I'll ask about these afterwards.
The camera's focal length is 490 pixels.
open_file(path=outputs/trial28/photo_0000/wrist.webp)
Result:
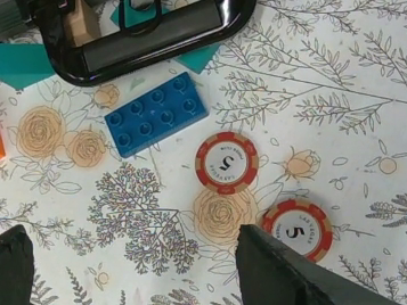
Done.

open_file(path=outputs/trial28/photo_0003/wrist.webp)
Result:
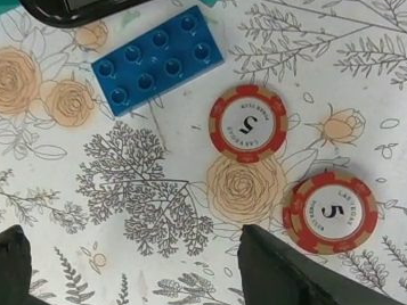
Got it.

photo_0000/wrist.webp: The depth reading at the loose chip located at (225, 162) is 0.316 m.
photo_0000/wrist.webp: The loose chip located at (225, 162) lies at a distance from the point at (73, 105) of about 0.119 m.
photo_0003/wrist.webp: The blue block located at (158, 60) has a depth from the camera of 0.255 m.
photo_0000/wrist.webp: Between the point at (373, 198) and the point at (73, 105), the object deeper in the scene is the point at (73, 105).
